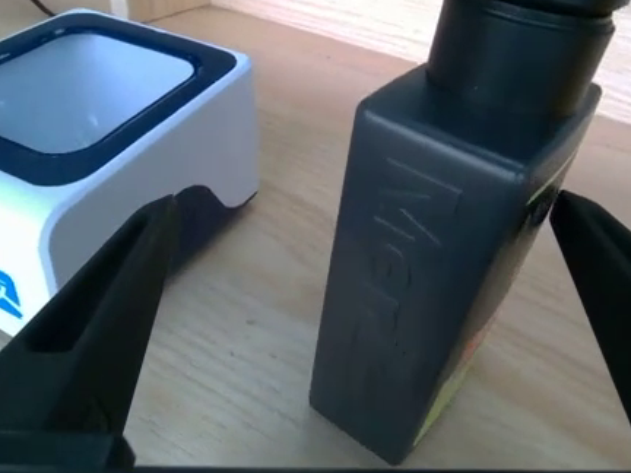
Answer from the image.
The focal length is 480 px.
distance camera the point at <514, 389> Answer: ~15.5 centimeters
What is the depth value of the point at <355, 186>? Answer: ~9.3 centimeters
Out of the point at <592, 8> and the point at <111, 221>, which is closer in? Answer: The point at <592, 8>
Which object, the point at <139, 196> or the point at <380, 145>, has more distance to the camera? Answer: The point at <139, 196>
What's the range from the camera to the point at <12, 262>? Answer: ~12.8 centimeters
